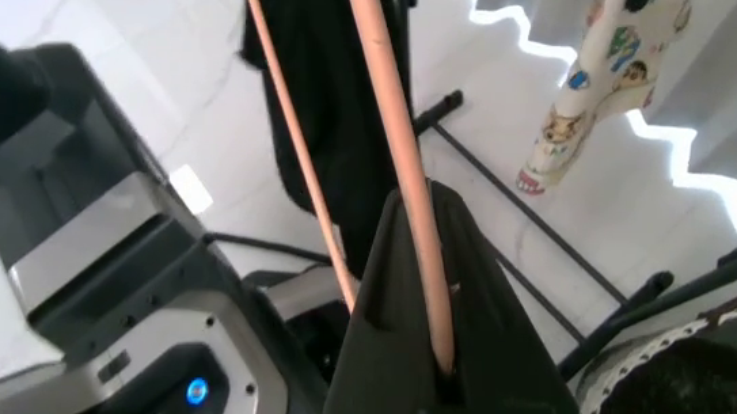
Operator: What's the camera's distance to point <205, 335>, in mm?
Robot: about 345 mm
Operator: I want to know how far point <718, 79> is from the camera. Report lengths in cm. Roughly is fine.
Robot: about 95 cm
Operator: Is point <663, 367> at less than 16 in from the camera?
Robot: no
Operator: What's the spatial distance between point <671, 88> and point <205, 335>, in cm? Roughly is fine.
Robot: about 121 cm
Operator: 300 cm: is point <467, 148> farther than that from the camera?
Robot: no
